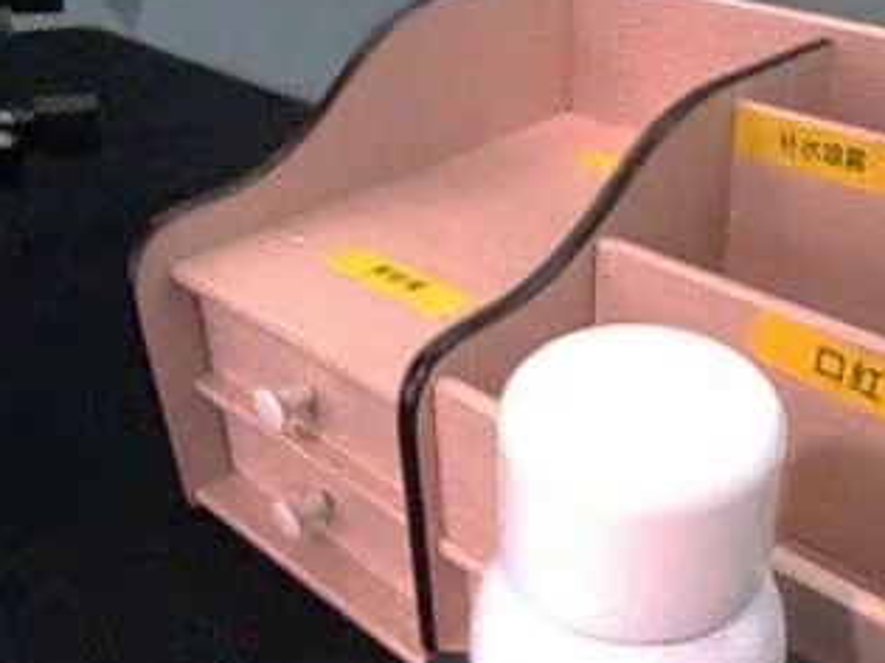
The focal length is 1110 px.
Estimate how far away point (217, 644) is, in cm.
30.2
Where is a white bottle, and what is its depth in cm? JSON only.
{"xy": [625, 613], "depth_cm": 12.4}
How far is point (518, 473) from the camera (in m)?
0.124
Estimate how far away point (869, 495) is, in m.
0.251
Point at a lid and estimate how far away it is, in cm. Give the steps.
Position in the image: (639, 431)
Edge pixels: (641, 327), (641, 641)
Apparent size = 641 − 327 = 314 px
Actual size ≈ 3.7 cm
Depth = focal length × actual size / apparent size = 1110 × 3.7 / 314 = 13.1 cm
